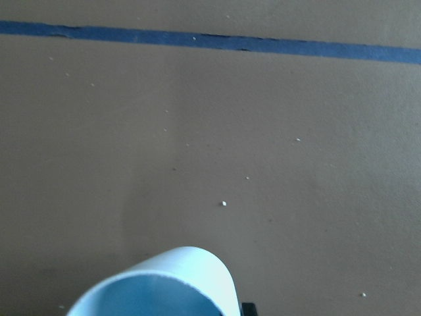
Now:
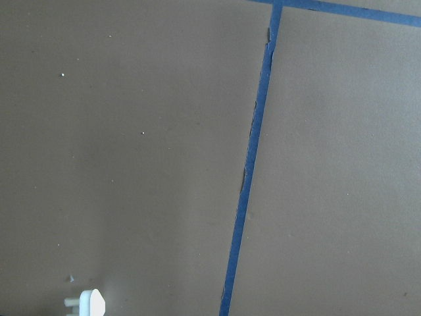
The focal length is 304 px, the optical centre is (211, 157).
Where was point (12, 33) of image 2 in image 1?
[141, 143]
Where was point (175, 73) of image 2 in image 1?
[411, 192]
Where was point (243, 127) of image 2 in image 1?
out of view
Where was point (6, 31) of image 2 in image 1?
[133, 141]
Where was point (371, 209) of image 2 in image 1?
out of view
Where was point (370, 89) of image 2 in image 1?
out of view
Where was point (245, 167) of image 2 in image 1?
out of view
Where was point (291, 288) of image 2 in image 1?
out of view
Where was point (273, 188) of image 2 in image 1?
out of view
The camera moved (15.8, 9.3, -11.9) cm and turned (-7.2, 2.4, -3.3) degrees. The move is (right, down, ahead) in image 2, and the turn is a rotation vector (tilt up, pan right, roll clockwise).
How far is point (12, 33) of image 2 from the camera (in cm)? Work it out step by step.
Same point in image 1: (141, 143)
Lens distortion: small
Without the rotation = (141, 143) rotated by (7.2, -2.4, 3.3) degrees = (128, 99)
Parallax in x = 128 − 12 = 116 px
Pixels from centre = 128 − 211 = -83 px
Depth = (focal length × move right − pixels from centre × move ahead) ÷ parallax = (304 × 15.8 − (-83) × (-11.9)) ÷ 116 = (4803.2 − 987.7) ÷ 116 = 3815.5 ÷ 116 = 32.9 cm
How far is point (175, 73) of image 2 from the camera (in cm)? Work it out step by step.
Same point in image 1: (411, 192)
Lens distortion: small
Without the rotation = (411, 192) rotated by (7.2, -2.4, 3.3) degrees = (390, 164)
Parallax in x = 390 − 175 = 215 px
Pixels from centre = 390 − 211 = 179 px
Depth = (focal length × move right − pixels from centre × move ahead) ÷ parallax = (304 × 15.8 − 179 × (-11.9)) ÷ 215 = (4803.2 − (-2130.1)) ÷ 215 = 6933.3 ÷ 215 = 32.2 cm
